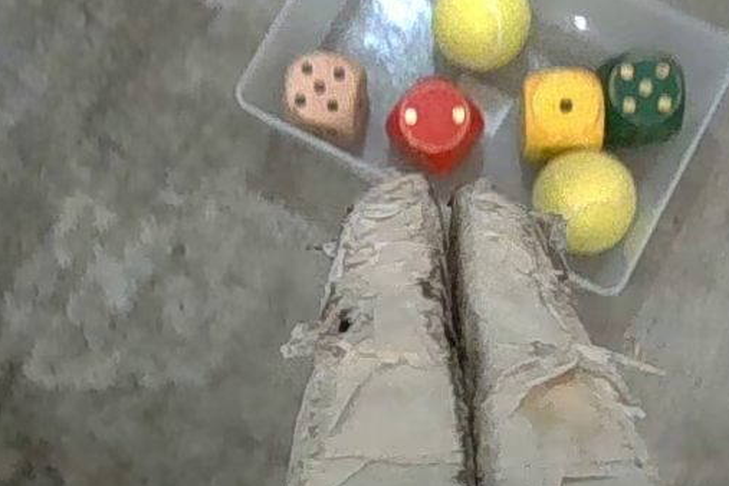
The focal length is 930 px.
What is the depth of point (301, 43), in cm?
65.3
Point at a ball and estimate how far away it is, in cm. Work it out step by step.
Pixel: (483, 12)
Edge pixels: (433, 19), (531, 19)
Apparent size = 531 - 433 = 98 px
Actual size ~ 6.3 cm
Distance = focal length * actual size / apparent size = 930 * 6.3 / 98 = 59.8 cm
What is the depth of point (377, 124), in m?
0.642
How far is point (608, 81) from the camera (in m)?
0.583
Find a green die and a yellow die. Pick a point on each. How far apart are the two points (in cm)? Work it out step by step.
Green die: pixel (643, 76), depth ~ 57.9 cm
Yellow die: pixel (561, 86), depth ~ 58.3 cm
Offset across the image ~ 5.1 cm
Depth offset = 58.3 - 57.9 = 0.4 cm
Distance = sqrt(offset across the image**2 + depth offset**2) = sqrt(5.1**2 + 0.4**2) = 5.1 cm
